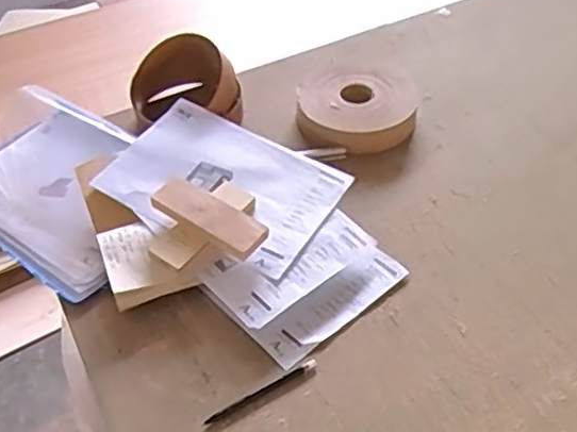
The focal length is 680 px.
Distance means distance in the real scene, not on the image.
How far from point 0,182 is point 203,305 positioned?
0.40m

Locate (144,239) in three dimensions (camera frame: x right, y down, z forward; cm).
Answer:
(-18.1, 3.0, 84.7)

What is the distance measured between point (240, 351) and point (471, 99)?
1.984ft

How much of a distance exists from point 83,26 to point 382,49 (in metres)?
1.82

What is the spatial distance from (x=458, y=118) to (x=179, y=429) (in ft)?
2.16

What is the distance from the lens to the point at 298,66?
1140 millimetres

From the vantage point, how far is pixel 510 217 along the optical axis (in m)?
0.94

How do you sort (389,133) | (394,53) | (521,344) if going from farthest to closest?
(394,53), (389,133), (521,344)

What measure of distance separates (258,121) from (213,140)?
140 mm

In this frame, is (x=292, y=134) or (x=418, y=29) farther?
(x=418, y=29)

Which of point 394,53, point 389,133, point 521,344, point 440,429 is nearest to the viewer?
point 440,429

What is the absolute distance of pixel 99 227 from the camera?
2.872ft

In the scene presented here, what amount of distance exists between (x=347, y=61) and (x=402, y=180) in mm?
302

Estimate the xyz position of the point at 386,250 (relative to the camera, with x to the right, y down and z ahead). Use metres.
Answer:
(0.126, 0.044, 0.870)

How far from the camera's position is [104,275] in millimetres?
839

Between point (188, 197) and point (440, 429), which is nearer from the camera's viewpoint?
point (440, 429)

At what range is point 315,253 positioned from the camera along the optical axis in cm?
84.8

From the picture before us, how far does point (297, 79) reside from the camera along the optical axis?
109.6 cm

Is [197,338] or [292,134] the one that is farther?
[292,134]

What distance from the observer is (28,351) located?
1.74 meters

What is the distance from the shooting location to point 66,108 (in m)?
1.06

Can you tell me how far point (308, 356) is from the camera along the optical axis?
76.7cm

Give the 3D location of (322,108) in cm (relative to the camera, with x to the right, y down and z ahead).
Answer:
(5.2, -16.7, 104.8)
